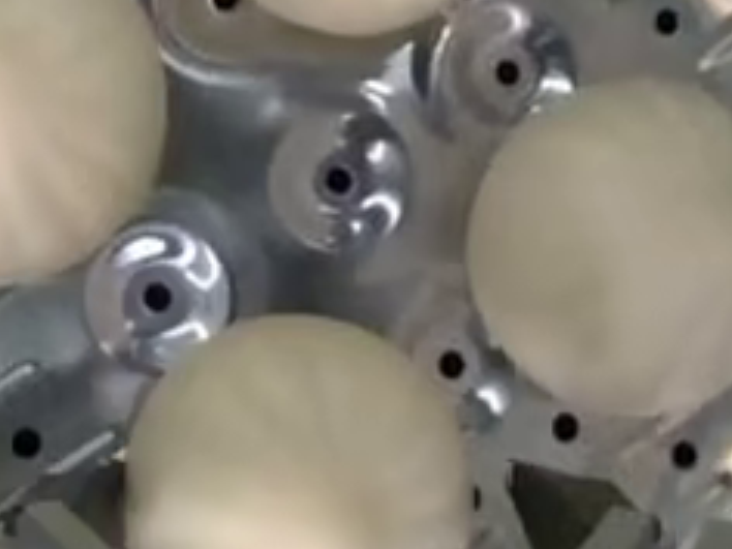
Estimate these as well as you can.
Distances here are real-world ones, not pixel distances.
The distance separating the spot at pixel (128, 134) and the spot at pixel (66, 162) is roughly 0.6 in.
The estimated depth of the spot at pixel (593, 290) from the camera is 8.8 in.
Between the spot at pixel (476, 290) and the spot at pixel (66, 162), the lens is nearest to the spot at pixel (66, 162).
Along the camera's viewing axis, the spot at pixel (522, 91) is 9.9 in out.
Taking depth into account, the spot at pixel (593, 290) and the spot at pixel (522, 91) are 2.3 in apart.
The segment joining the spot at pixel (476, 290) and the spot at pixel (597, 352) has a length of 1.2 in.
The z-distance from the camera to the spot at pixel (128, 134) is 8.3 in.
